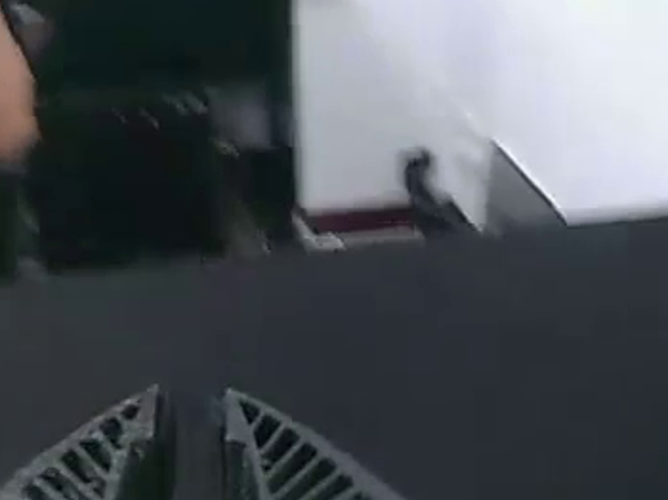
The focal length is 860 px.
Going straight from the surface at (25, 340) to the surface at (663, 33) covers 0.722 metres.
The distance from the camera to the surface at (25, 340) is 0.413 metres.
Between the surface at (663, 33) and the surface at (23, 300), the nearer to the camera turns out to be the surface at (23, 300).
